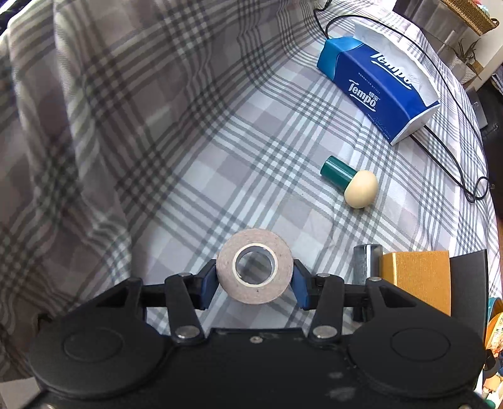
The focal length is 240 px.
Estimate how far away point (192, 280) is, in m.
0.112
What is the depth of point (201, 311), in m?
0.177
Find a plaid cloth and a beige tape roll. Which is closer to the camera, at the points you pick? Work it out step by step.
Plaid cloth: pixel (159, 128), depth ~ 18.4 cm
Beige tape roll: pixel (264, 242), depth ~ 14.2 cm
Comparison: 14.2 < 18.4
Closer: beige tape roll
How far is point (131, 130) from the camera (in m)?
0.161
